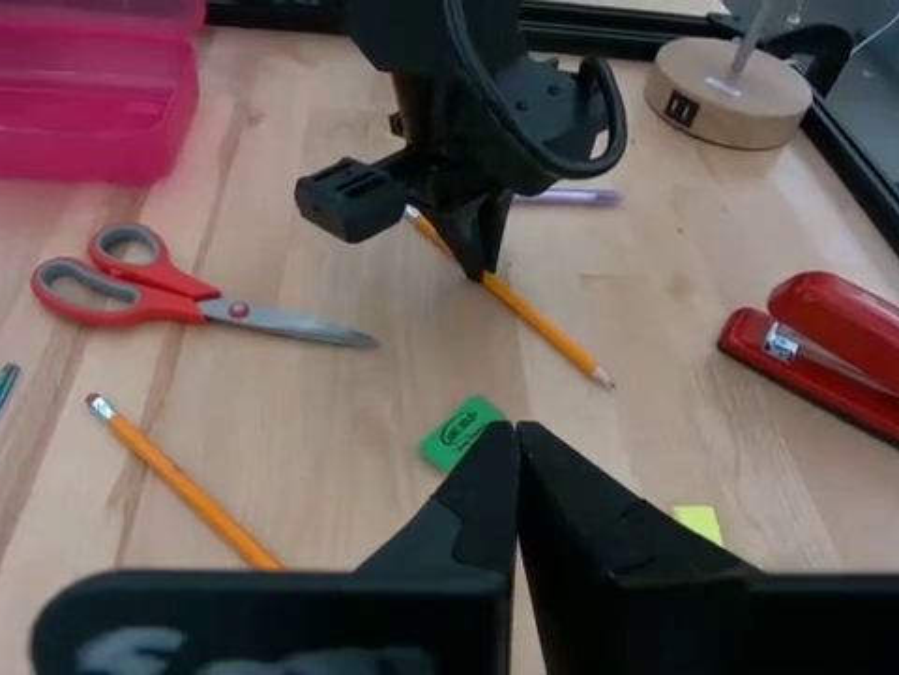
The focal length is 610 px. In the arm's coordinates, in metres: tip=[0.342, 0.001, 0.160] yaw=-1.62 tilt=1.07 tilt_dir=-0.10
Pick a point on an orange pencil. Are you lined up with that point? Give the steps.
Orange pencil: at (544, 329)
Where the gripper would land if it went straight down: (436, 670)
Offset right in the picture ~ 0.060 m
Offset up in the picture ~ 0.180 m
Picture right, in the arm's axes = (cos(yaw), sin(yaw)) = (cos(-1.62), sin(-1.62)) = (-0.049, -0.999)
Picture up, in the arm's axes = (-sin(yaw), cos(yaw)) = (0.999, -0.049)
Move = offset right * picture right + offset up * picture up = 0.060 * (-0.049, -0.999) + 0.180 * (0.999, -0.049) = (0.177, -0.069) m
New position = tip + move = (0.342, 0.001) + (0.177, -0.069) = (0.519, -0.068) m
Length of the move = sqrt(0.177**2 + (-0.069)**2) = 0.190 m
Lined up (within 0.02 m)? 0.190 >= 0.02, so no
